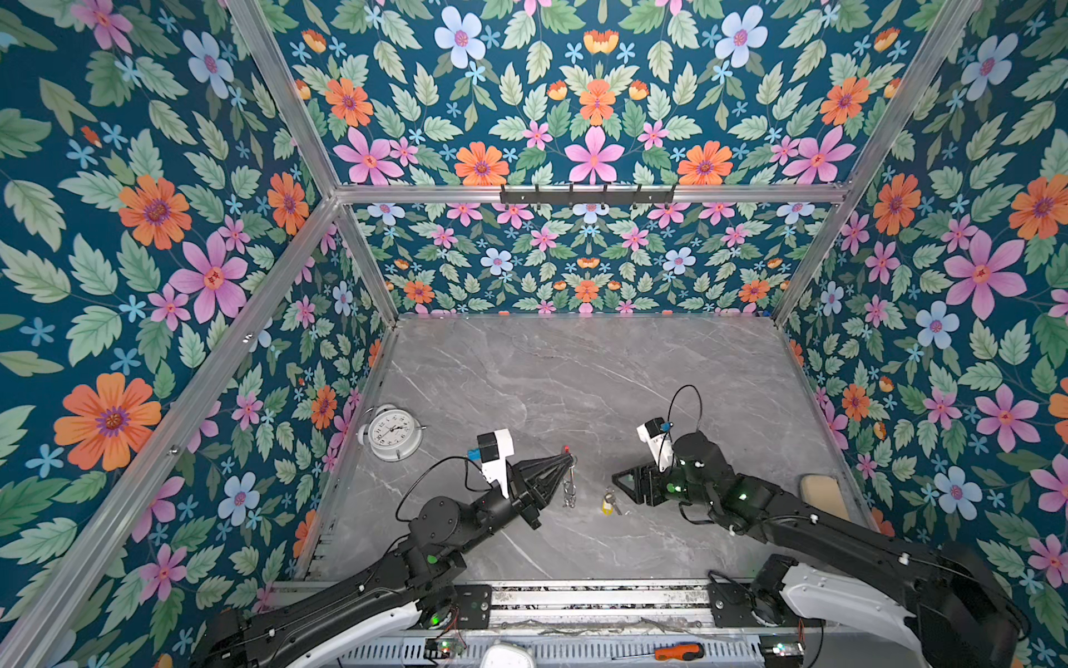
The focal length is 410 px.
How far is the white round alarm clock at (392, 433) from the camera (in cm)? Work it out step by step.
Real span: about 13.8 cm
Opposite edges: (362, 423), (421, 443)
Span in pixels = sqrt((421 - 362)^2 + (443 - 423)^2) = 62 px
Distance = focal length * real span / span in pixels = 410 * 13.8 / 62 = 91.3 cm
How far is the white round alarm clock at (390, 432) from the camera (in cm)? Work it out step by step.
Real span: about 12.1 cm
Opposite edges: (381, 458), (399, 407)
Span in pixels = sqrt((399 - 381)^2 + (458 - 407)^2) = 54 px
Distance = focal length * real span / span in pixels = 410 * 12.1 / 54 = 91.9 cm
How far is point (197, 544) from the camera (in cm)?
63.0
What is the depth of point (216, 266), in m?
0.661
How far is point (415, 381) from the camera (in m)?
1.085
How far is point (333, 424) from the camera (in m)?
0.992
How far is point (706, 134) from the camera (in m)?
0.860
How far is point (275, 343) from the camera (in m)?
0.799
